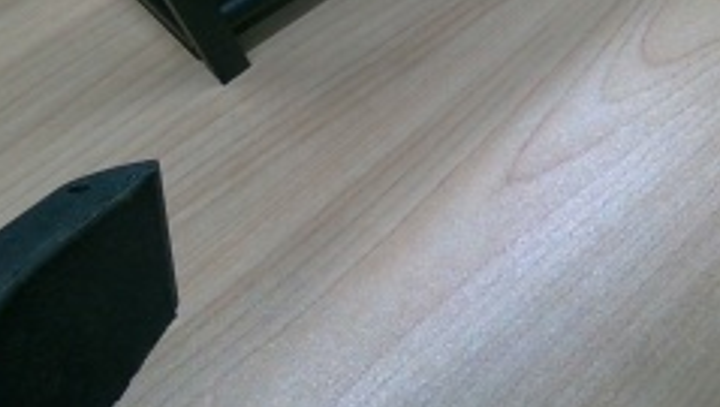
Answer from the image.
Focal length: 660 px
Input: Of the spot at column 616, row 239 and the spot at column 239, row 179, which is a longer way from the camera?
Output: The spot at column 239, row 179.
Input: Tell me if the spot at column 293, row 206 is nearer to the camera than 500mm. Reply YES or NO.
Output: YES.
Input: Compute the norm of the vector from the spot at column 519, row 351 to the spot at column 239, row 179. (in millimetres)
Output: 97mm.
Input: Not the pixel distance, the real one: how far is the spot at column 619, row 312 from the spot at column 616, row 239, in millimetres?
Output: 19mm.
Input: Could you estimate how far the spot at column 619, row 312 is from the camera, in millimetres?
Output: 145mm.
